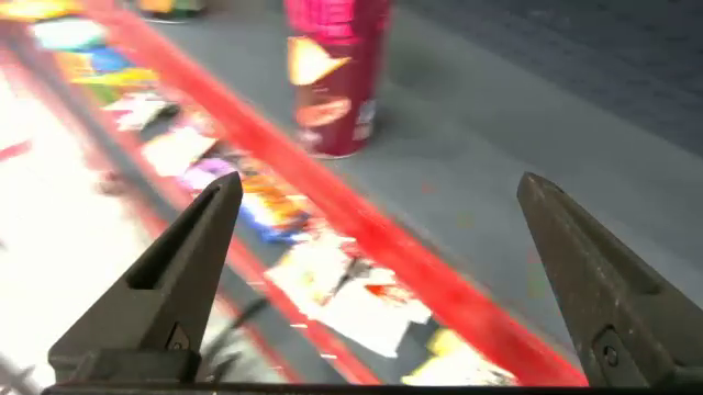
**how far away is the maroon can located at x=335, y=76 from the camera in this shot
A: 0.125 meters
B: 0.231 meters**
B

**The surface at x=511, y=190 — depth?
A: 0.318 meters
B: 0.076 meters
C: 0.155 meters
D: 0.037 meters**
A

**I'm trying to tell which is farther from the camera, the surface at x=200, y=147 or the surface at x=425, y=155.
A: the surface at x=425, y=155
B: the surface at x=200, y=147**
B

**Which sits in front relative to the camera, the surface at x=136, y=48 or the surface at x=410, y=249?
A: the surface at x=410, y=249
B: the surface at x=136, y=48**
A

